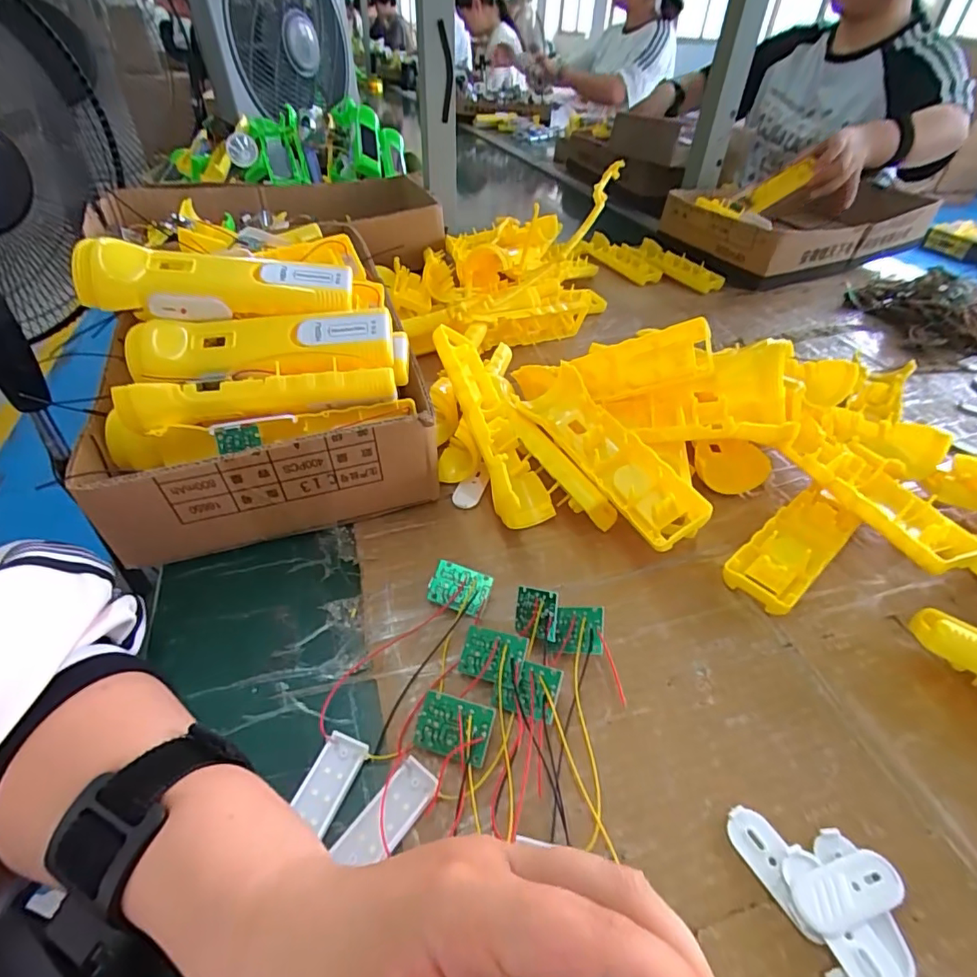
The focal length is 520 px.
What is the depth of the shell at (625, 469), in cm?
35.3
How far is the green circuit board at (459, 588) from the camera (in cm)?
31.1
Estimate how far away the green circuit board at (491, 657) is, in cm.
27.7
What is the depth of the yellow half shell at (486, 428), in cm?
37.5
